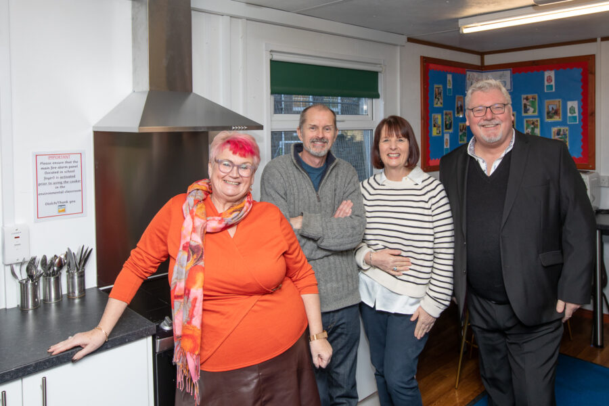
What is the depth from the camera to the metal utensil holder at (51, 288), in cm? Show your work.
Opposite edges: (52, 275), (52, 303)
Physical size across the line of sight: about 10.8 cm
Size in the image = 303 - 275 = 28 px
Focal length: about 510 px
Distance from the camera = focal length * physical size / size in the image = 510 * 10.8 / 28 = 196.7 cm
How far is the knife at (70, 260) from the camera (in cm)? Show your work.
Opposite edges: (67, 247), (70, 272)
Physical size across the line of sight: about 10.1 cm
Size in the image = sqrt((70 - 67)^2 + (272 - 247)^2) = 25 px
Distance from the camera = focal length * physical size / size in the image = 510 * 10.1 / 25 = 206.0 cm
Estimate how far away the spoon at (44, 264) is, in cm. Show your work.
Opposite edges: (43, 254), (44, 274)
Physical size across the line of sight: about 7.7 cm
Size in the image = sqrt((44 - 43)^2 + (274 - 254)^2) = 20 px
Distance from the camera = focal length * physical size / size in the image = 510 * 7.7 / 20 = 196.3 cm
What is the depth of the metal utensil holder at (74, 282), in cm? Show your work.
Opposite edges: (76, 271), (76, 298)
Physical size across the line of sight: about 10.9 cm
Size in the image = 298 - 271 = 27 px
Distance from the camera = focal length * physical size / size in the image = 510 * 10.9 / 27 = 205.9 cm
